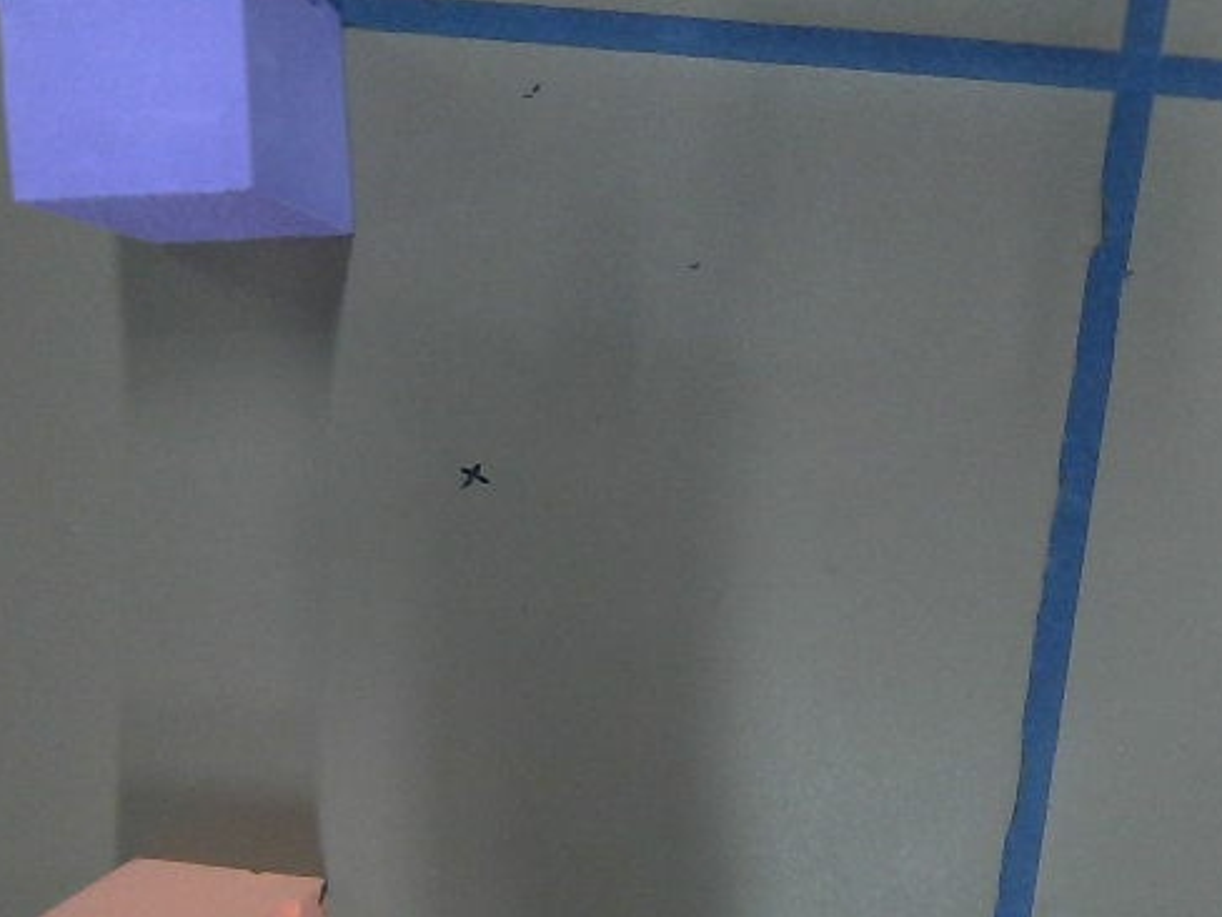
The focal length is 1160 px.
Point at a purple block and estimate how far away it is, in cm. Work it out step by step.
Pixel: (176, 83)
Edges: (6, 98), (344, 98)
Apparent size = 344 - 6 = 338 px
Actual size: about 8.1 cm
Depth = focal length * actual size / apparent size = 1160 * 8.1 / 338 = 27.8 cm
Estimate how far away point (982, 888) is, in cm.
32.6
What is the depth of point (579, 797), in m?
0.334
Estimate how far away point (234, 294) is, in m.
0.328
